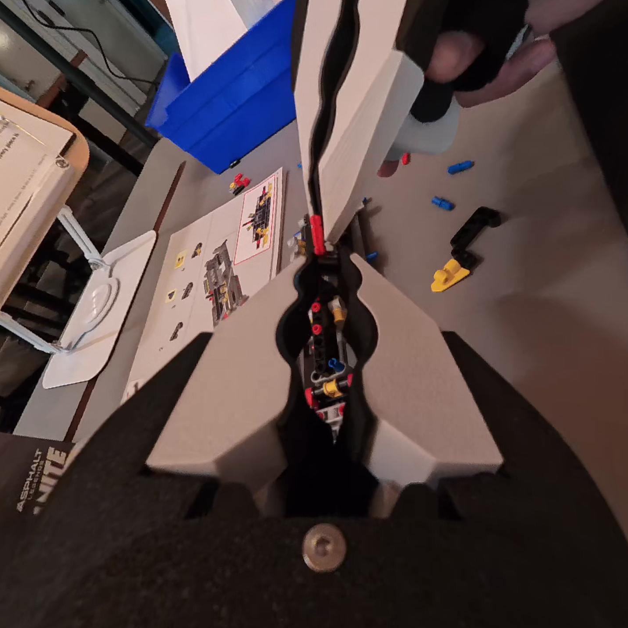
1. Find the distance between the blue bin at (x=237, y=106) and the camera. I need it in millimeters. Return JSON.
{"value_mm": 407}
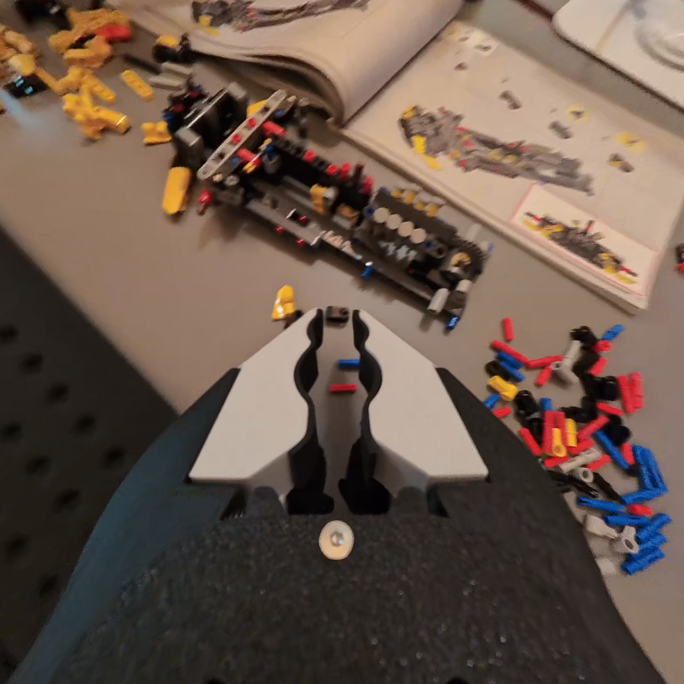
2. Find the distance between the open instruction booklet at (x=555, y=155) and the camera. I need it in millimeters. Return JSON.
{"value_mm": 240}
